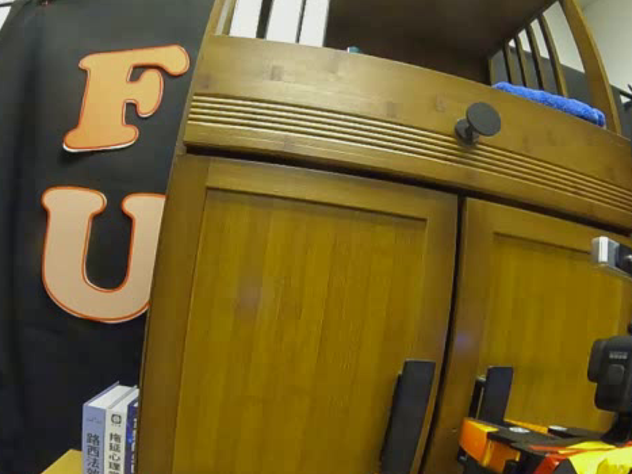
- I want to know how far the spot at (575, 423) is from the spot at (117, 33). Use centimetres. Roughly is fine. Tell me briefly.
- 127 cm or so.
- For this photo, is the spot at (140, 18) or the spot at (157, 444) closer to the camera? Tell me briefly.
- It's the spot at (157, 444).
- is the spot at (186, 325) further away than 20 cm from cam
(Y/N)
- Y
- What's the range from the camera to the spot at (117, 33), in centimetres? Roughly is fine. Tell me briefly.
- Estimated at 90 cm.
